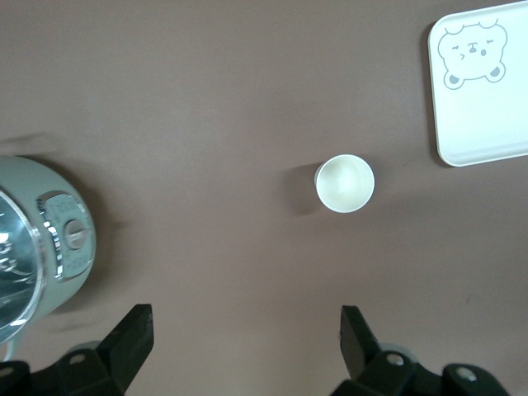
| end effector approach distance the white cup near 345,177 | 13.7 inches |
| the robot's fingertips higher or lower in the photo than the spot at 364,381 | higher |
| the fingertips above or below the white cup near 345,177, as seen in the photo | below |
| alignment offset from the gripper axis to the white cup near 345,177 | 5.3 inches right and 2.7 inches up |
